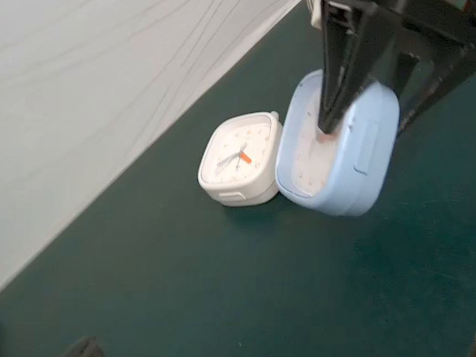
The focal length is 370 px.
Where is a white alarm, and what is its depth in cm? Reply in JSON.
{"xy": [238, 181], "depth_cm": 36.1}
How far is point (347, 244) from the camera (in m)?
0.301
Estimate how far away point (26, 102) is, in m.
0.502
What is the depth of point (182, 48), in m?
0.626
